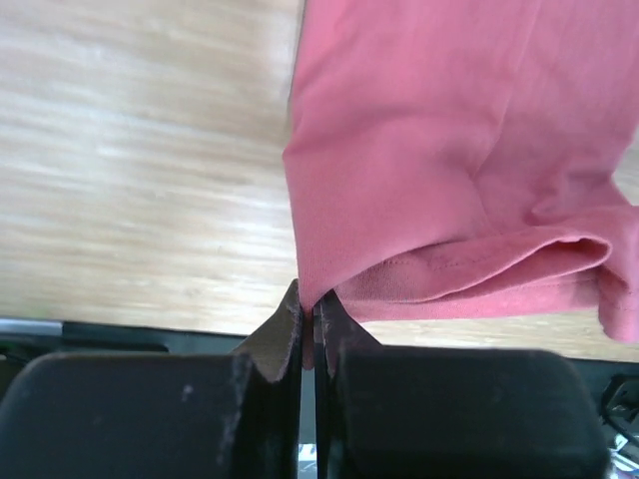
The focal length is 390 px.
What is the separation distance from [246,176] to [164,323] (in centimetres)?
12.0

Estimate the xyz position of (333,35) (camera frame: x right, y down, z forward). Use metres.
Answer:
(0.007, -0.111, 0.210)

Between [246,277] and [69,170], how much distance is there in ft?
0.401

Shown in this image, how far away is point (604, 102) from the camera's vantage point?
0.830 ft

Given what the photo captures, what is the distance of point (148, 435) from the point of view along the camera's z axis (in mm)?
29

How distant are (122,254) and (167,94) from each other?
0.103 metres

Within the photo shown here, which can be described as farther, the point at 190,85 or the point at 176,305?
the point at 176,305

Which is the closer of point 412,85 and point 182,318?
point 412,85

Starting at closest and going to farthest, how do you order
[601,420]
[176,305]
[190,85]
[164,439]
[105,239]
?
[164,439] → [190,85] → [105,239] → [176,305] → [601,420]

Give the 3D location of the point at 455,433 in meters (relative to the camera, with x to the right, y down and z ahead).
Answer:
(0.010, 0.015, 0.030)

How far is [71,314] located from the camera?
25.6 centimetres

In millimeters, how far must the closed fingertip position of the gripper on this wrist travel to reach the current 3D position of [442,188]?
119

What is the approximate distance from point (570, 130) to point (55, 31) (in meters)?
0.306

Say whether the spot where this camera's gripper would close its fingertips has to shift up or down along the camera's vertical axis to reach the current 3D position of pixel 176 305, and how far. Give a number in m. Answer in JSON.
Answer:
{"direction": "down", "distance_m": 0.026}

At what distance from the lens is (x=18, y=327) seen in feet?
0.828

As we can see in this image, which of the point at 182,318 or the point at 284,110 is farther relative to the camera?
the point at 182,318

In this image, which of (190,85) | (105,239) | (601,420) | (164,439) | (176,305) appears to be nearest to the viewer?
(164,439)

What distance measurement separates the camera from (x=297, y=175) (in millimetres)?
216

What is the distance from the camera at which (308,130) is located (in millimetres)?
220

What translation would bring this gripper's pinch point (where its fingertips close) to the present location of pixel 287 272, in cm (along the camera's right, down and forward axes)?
(-2.0, 0.3, 12.2)

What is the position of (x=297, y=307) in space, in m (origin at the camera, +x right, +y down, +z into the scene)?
(-0.007, 0.019, 0.111)

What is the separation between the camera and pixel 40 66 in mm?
198

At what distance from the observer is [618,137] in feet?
0.865

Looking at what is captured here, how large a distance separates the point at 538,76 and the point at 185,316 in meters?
0.278

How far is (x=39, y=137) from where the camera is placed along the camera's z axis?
21.1 cm

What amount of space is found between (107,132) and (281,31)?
0.363ft

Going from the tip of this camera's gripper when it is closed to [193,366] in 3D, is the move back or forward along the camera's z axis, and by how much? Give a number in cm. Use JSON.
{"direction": "back", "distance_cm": 11.6}
